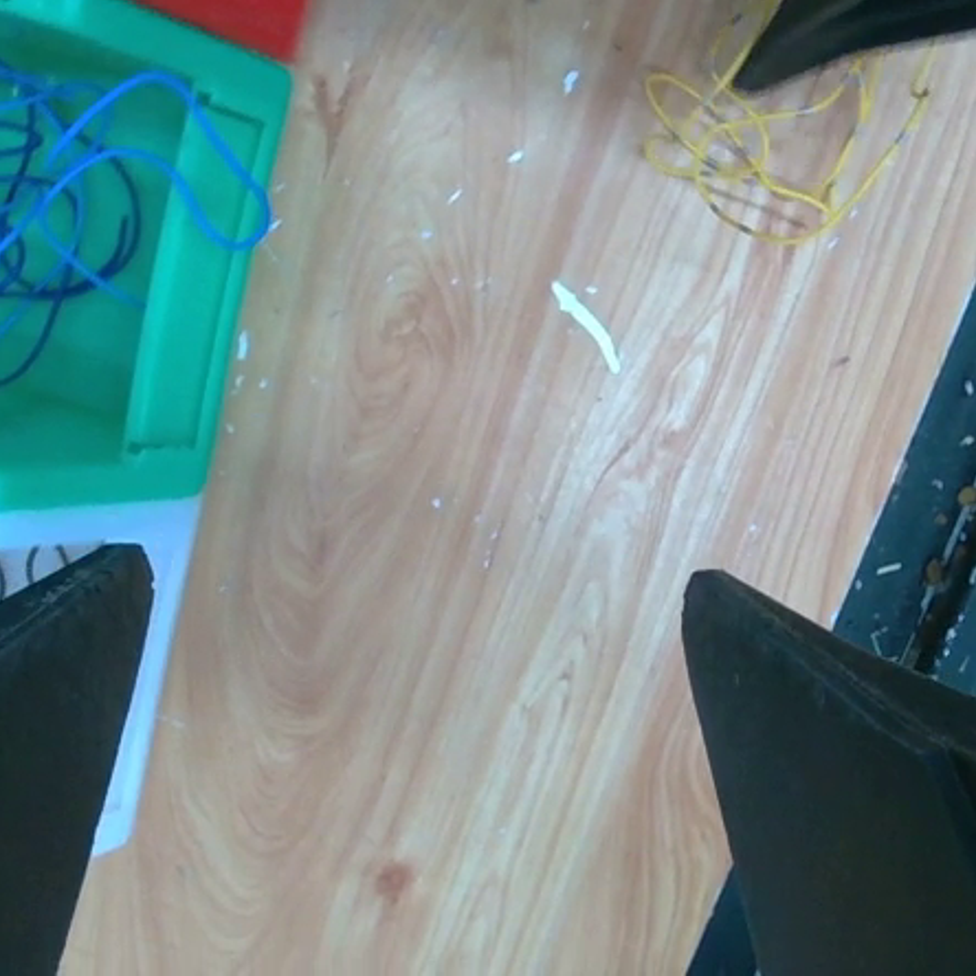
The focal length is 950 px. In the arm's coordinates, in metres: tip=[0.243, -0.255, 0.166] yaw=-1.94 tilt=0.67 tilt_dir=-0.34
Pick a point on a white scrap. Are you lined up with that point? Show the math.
White scrap: at (572, 304)
Where the gripper would land, going straight down: (433, 418)
Error right in the image: about 0.042 m
Error up in the image: about 0.036 m
Image right, in the arm's axes = (cos(yaw), sin(yaw)) = (cos(-1.94), sin(-1.94)) = (-0.361, -0.933)
Image up, in the arm's axes = (-sin(yaw), cos(yaw)) = (0.933, -0.361)
Move = error right * image right + error up * image up = 0.042 * (-0.361, -0.933) + 0.036 * (0.933, -0.361) = (0.018, -0.052) m
Target = tip + move = (0.243, -0.255) + (0.018, -0.052) = (0.261, -0.307) m
Distance to move = sqrt(0.018^2 + (-0.052)^2) = 0.055 m
Lined up (within 0.02 m)? 0.055 >= 0.02, so no
